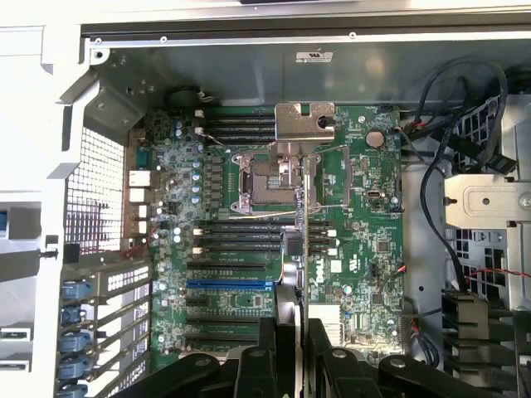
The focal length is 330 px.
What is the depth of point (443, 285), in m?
0.363
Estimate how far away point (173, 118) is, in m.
0.391
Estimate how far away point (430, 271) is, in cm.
36.5
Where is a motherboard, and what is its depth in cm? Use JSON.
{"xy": [224, 199], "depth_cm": 37.8}
